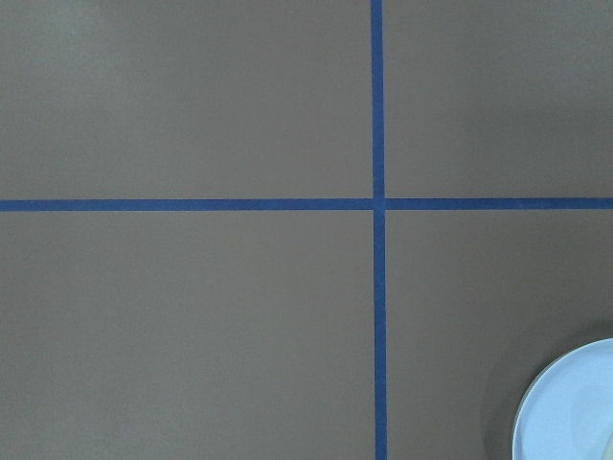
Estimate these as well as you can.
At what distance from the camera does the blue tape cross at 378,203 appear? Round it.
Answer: It's roughly 0.38 m from the lens.
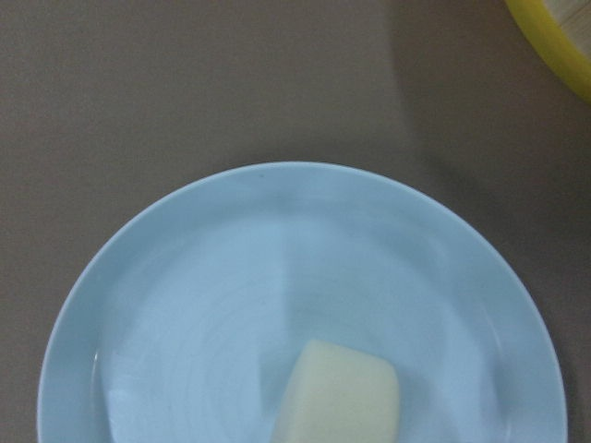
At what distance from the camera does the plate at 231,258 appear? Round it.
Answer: It's roughly 0.17 m from the lens.
